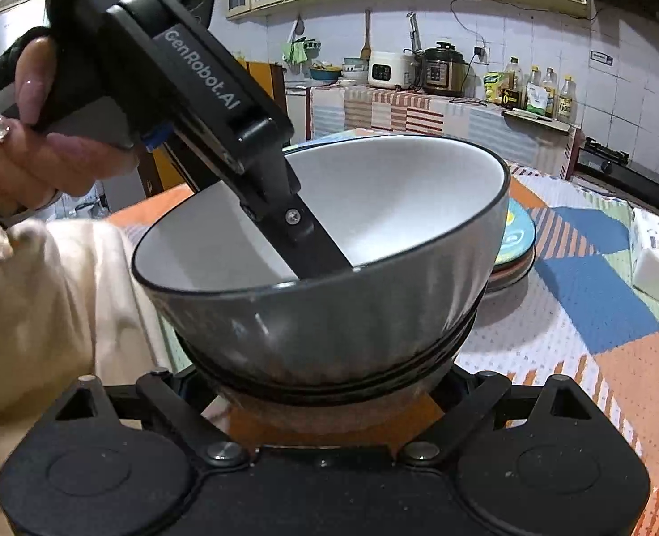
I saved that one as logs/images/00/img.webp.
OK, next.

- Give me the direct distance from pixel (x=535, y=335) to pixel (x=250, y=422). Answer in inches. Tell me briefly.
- About 8.0 inches, straight-line.
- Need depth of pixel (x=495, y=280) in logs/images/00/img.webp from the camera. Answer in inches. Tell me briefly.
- It's about 7.9 inches away.
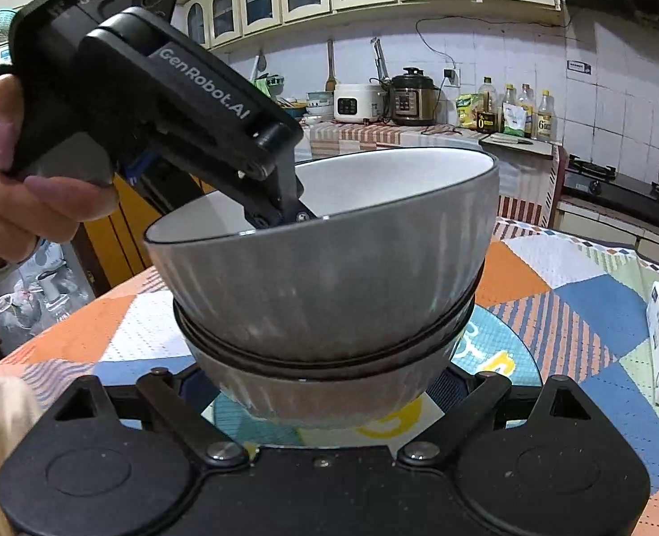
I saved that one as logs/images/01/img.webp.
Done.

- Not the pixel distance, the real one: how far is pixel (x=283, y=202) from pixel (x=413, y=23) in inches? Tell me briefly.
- They're about 70.0 inches apart.
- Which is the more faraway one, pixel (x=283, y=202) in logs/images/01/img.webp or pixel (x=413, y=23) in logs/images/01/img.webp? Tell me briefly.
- The more distant is pixel (x=413, y=23) in logs/images/01/img.webp.
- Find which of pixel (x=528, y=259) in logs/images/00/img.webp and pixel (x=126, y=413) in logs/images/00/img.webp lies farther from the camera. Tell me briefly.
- That's pixel (x=528, y=259) in logs/images/00/img.webp.
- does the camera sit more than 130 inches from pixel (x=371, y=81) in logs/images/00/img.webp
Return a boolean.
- false
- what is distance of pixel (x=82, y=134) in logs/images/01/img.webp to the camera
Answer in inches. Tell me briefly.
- Looks like 4.1 inches.
